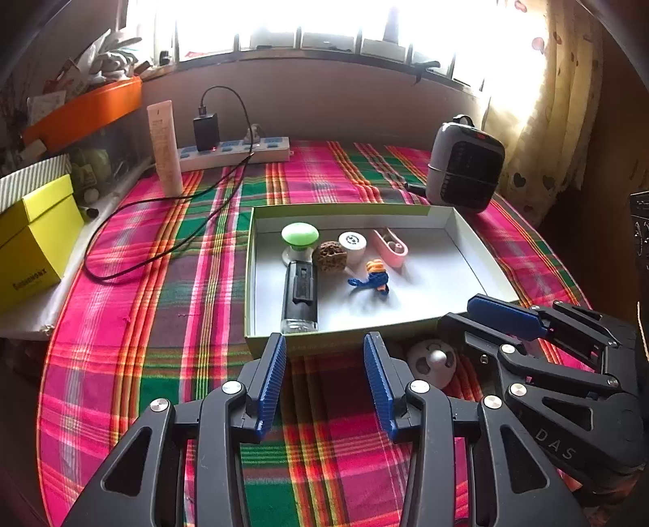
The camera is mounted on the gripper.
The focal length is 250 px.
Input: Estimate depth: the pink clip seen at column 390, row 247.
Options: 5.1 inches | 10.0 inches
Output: 10.0 inches
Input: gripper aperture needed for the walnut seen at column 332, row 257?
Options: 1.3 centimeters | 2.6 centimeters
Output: 2.6 centimeters
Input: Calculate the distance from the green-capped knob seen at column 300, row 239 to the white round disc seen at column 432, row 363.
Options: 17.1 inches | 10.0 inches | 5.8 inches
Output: 5.8 inches
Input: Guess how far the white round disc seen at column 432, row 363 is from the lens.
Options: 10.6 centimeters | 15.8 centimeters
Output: 15.8 centimeters
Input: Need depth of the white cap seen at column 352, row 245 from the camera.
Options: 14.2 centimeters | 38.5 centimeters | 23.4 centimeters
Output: 23.4 centimeters
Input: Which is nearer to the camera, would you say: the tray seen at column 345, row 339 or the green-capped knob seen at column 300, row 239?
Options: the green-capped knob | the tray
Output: the tray
